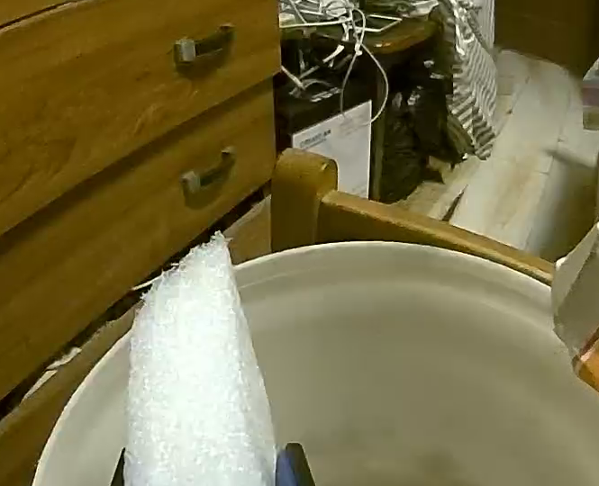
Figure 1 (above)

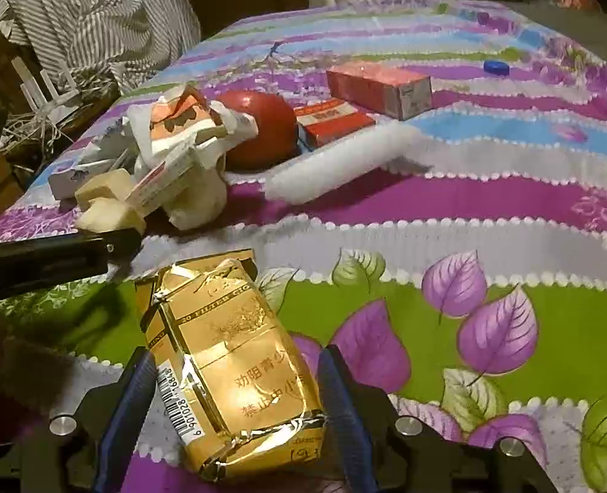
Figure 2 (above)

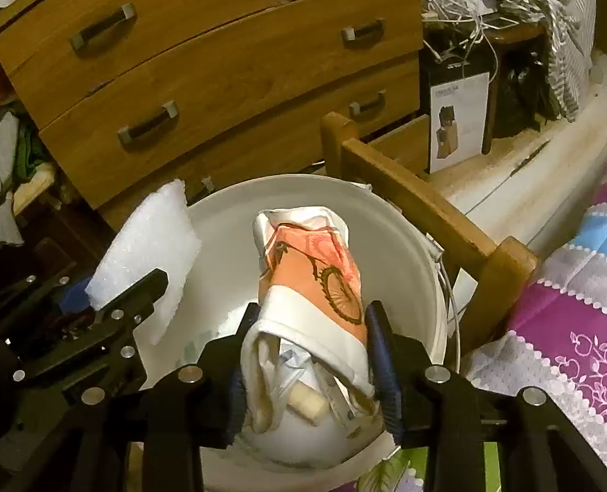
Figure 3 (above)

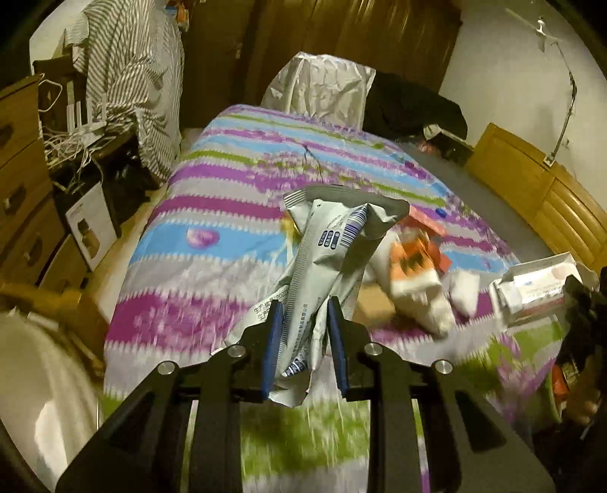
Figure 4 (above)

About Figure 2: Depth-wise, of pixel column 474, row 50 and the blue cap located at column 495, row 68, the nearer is the blue cap located at column 495, row 68.
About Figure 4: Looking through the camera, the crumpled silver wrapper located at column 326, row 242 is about 11.5 cm away.
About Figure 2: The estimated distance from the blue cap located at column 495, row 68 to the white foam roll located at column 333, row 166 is 36.4 cm.
